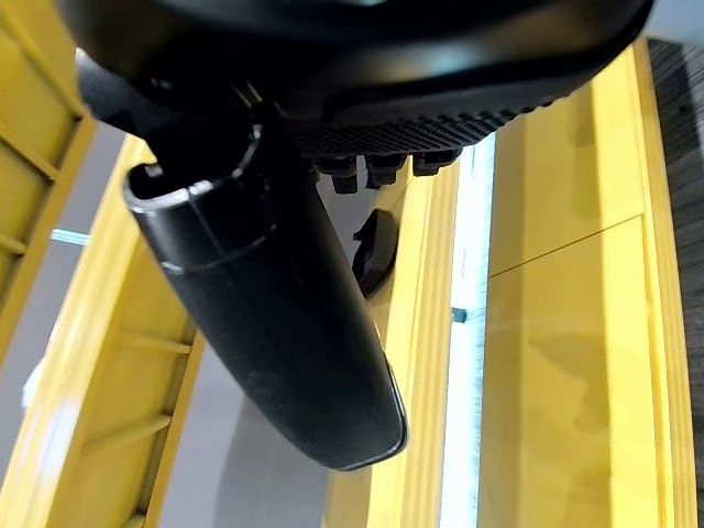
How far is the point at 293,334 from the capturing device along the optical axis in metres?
0.07

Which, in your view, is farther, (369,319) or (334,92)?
(369,319)

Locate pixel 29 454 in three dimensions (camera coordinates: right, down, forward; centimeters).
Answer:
(-31.1, 17.6, 31.9)

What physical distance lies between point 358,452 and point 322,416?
1.9 centimetres

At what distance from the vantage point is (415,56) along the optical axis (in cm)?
4.6

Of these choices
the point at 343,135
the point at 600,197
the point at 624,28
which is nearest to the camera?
the point at 624,28

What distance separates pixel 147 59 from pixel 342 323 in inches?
2.09

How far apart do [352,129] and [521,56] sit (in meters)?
0.03

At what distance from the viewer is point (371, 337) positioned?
3.10 inches

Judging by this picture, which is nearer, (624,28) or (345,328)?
(624,28)

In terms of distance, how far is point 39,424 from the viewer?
32.7cm

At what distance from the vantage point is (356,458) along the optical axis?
0.288ft

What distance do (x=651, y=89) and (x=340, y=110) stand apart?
81.8 centimetres

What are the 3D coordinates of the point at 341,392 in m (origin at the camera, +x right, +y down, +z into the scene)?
(-0.002, 0.027, 0.075)

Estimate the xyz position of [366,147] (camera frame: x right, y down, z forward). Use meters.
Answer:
(0.004, -0.027, 0.072)

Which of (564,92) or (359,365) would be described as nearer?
(564,92)

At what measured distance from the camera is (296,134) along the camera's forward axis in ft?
0.21

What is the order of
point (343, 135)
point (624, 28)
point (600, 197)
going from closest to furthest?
point (624, 28) → point (343, 135) → point (600, 197)

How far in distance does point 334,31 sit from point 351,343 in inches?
2.16

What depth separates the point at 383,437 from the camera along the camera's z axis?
0.09m

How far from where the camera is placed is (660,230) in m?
0.49

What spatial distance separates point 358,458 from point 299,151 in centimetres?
7.8

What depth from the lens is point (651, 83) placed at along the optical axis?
59.2 cm
